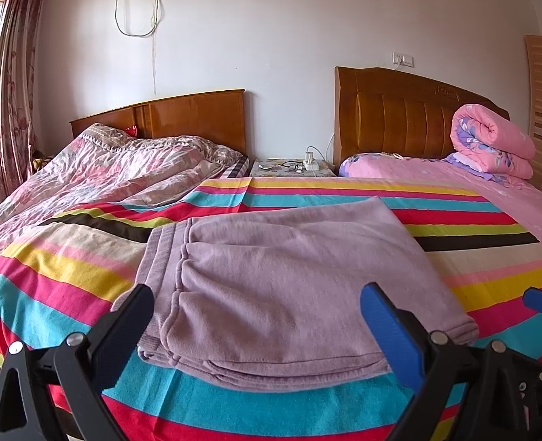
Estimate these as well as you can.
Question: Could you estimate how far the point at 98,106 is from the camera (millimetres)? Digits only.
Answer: 1508

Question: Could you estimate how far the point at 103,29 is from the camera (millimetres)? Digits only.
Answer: 1201

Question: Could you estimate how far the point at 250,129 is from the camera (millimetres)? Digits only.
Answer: 1642

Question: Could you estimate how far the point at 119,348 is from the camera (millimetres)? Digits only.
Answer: 70

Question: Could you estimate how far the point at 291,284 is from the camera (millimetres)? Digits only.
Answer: 220

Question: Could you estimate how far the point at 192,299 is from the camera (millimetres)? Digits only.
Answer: 194

